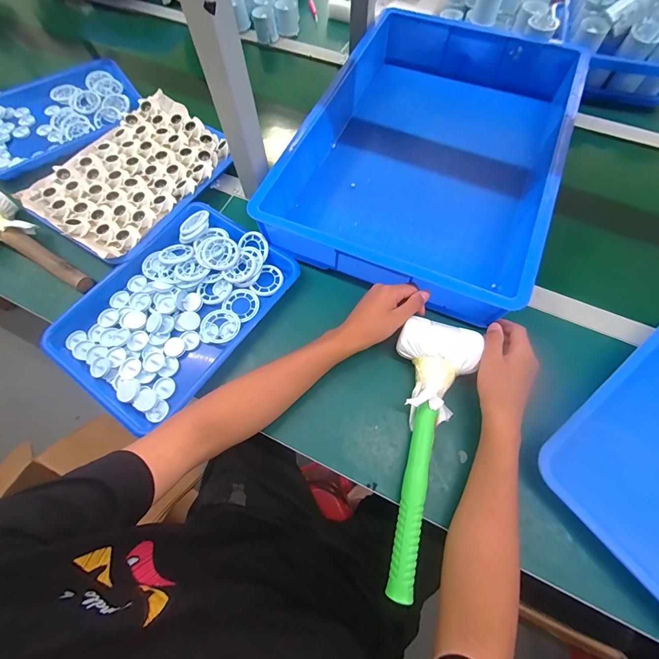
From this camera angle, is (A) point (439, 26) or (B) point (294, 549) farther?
(A) point (439, 26)

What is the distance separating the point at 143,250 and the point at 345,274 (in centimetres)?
34.0

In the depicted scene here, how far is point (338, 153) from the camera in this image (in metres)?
0.649

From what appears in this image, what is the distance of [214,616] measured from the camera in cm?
27.3

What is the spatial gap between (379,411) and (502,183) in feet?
1.601

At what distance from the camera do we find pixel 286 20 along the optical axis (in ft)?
2.643

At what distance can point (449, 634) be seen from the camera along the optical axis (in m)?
0.333

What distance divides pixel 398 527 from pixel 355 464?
86mm

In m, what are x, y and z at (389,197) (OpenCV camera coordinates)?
(0.112, -0.246, 0.613)

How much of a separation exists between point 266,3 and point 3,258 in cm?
83.0

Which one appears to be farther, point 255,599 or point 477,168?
point 477,168

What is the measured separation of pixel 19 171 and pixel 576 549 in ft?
3.606

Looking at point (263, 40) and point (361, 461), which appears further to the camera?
point (263, 40)

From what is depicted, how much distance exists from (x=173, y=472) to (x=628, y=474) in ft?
1.903

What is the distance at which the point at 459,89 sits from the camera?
28.48 inches

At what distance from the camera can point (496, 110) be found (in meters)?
0.702

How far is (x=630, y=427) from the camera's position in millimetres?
466

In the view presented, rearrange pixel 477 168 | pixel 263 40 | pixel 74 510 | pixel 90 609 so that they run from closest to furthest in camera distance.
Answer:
pixel 90 609 < pixel 74 510 < pixel 477 168 < pixel 263 40

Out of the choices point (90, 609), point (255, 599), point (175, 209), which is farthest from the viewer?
point (175, 209)

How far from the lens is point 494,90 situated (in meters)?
0.721

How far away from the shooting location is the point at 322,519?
1.818 ft

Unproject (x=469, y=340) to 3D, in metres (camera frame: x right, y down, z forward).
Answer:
(0.188, 0.014, 0.443)

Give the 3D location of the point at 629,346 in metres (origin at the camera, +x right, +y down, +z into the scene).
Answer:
(0.418, 0.024, 0.460)
